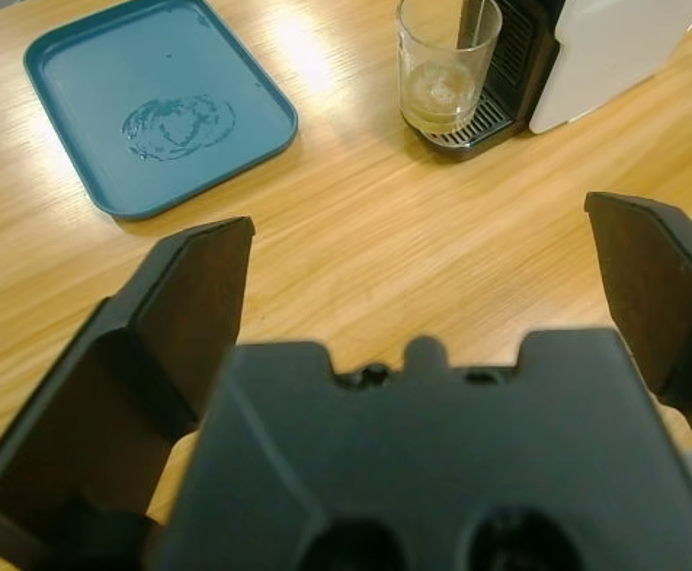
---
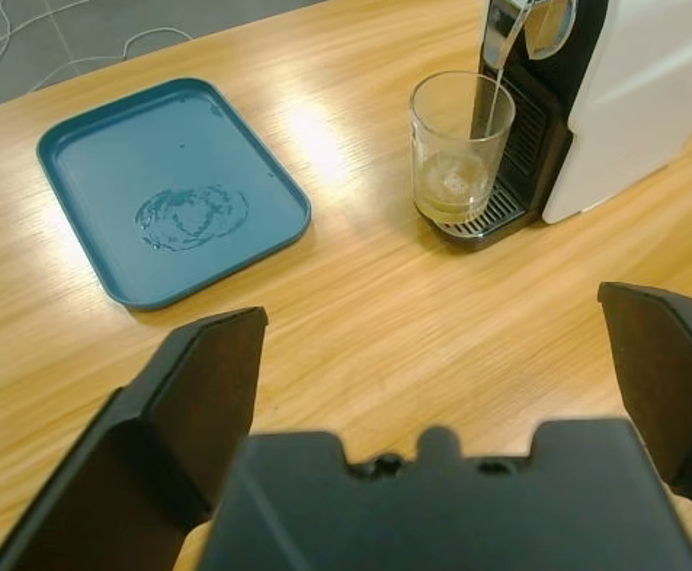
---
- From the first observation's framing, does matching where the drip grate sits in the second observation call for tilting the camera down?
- No.
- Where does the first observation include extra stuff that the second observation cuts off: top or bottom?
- Bottom.
